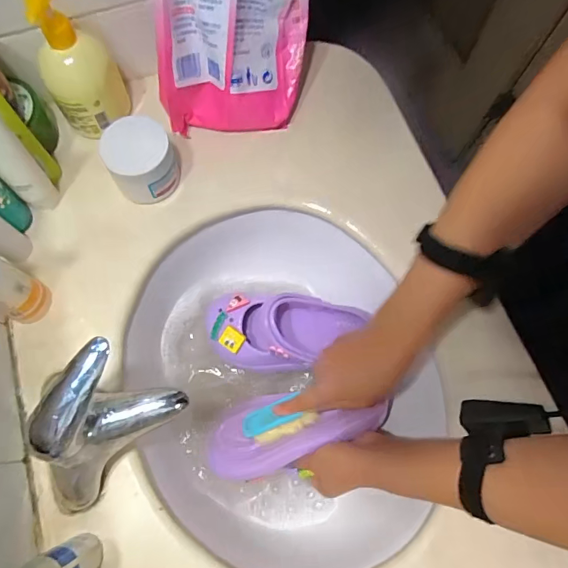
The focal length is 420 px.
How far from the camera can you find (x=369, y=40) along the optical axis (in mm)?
1116

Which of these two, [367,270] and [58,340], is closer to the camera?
[58,340]

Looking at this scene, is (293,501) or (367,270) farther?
(367,270)

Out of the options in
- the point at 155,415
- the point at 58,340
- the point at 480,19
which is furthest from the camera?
the point at 480,19

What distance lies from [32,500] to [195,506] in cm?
18.3

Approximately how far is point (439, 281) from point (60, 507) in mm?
422

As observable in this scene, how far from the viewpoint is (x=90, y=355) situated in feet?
1.118

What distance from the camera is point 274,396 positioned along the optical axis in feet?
1.776

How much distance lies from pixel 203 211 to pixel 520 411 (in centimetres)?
39.4

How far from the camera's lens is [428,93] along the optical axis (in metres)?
1.306

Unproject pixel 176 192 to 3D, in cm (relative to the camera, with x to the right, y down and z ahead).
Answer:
(-13.4, -11.3, 51.2)

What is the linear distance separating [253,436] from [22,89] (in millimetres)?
496

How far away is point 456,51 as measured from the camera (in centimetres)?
120.0

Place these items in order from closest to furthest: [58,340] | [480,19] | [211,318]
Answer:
[58,340] → [211,318] → [480,19]

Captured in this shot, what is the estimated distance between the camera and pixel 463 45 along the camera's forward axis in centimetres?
119.5

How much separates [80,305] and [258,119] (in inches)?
12.64

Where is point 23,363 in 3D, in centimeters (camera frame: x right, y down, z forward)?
(-28.2, 8.6, 42.7)

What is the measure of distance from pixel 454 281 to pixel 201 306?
0.341 m

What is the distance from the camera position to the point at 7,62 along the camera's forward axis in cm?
47.9

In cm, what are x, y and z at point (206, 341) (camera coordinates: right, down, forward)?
(-10.8, 8.0, 56.7)

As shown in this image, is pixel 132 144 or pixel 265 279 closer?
pixel 132 144

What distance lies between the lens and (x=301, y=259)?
60.7cm

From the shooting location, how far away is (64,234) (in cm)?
49.3
